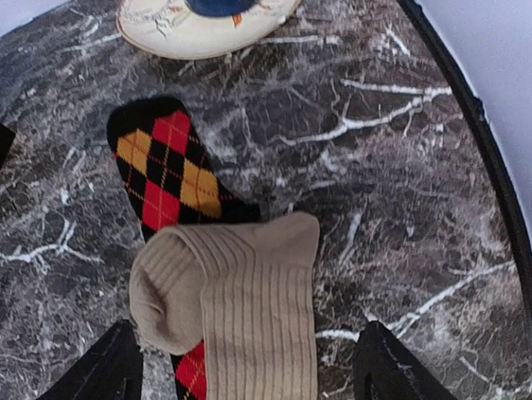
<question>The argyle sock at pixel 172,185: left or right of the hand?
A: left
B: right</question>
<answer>A</answer>
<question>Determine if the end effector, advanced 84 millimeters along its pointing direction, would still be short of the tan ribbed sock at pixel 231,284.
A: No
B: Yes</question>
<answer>B</answer>
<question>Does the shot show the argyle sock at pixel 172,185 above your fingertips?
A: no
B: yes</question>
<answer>B</answer>
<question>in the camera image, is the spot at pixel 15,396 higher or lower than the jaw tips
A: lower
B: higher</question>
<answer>A</answer>
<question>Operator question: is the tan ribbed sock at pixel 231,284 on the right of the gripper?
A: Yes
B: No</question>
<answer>B</answer>
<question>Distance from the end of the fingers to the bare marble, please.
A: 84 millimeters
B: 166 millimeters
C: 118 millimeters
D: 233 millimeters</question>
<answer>D</answer>
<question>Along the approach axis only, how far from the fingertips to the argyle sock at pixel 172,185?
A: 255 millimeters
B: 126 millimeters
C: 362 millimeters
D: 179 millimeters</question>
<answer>D</answer>
